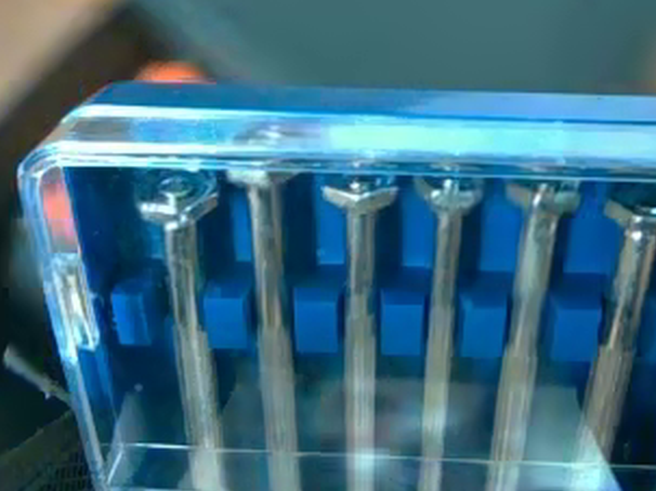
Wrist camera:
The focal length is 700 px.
Ranking pixel (42, 48) and pixel (245, 403) by distance from the camera, which comes out farther? Format: JSON
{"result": "pixel (42, 48)"}

Which is at a greater distance from the camera, pixel (637, 68) or pixel (436, 213)? Format: JSON
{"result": "pixel (637, 68)"}

Seen from the camera, which is farther off, pixel (169, 476) or pixel (139, 11)? Format: JSON
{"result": "pixel (139, 11)"}

Depth estimate for pixel (568, 254), please. Use millimeters. Format: JSON
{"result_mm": 64}

How far from pixel (169, 476) is pixel (42, 48)? Use millimeters. Format: JSON
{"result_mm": 340}

